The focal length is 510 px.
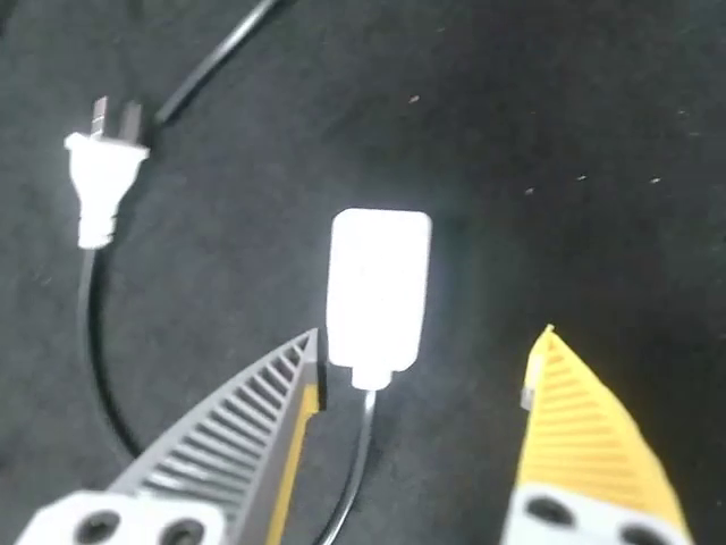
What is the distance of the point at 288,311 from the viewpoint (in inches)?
7.47

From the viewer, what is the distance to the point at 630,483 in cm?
8.0

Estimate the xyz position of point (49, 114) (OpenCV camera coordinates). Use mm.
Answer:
(-117, -59, 201)

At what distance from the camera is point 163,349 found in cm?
19.8

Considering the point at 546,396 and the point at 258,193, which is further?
the point at 258,193

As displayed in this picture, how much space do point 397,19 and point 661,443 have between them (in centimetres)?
16.8

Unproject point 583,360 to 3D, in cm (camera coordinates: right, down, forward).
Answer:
(7.8, 3.1, 17.4)

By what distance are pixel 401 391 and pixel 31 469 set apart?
0.155 m

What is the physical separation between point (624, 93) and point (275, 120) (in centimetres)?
11.8

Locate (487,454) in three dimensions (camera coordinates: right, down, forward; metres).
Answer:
(0.048, 0.065, 0.180)

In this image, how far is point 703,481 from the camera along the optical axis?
169mm

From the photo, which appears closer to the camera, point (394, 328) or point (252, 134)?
point (394, 328)

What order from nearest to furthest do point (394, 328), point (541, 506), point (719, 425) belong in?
point (541, 506) → point (394, 328) → point (719, 425)

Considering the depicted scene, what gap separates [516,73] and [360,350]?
106mm

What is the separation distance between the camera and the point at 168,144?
194 millimetres

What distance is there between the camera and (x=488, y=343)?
179mm

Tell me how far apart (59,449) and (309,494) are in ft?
0.339

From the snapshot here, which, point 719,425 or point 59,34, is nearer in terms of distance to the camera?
point 719,425

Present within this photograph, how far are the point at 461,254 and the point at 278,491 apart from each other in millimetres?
110

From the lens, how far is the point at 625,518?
2.77 inches

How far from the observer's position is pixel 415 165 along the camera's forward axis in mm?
180

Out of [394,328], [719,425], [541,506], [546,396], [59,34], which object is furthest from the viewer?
[59,34]

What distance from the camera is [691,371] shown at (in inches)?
6.64
